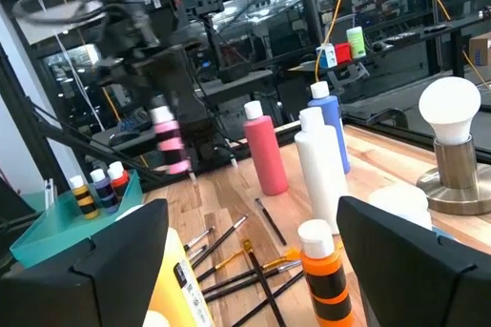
<question>Would an on-camera flash light the orange-and-black striped bottle near (321, 256) less strongly than the pink bottle near (259, 132)?</question>
<answer>no</answer>
<question>If this photo were rotated 180 degrees, would the dark blue bottle near (321, 99) end up left of centre?</question>
<answer>yes</answer>
<question>Which side of the image has the orange-and-black striped bottle near (321, 256) in it, left or right?</question>
<answer>right</answer>
<question>Someone directly in front of the camera, looking back at it, wants to face the orange-and-black striped bottle near (321, 256). Should they turn left or right?</question>
<answer>left</answer>
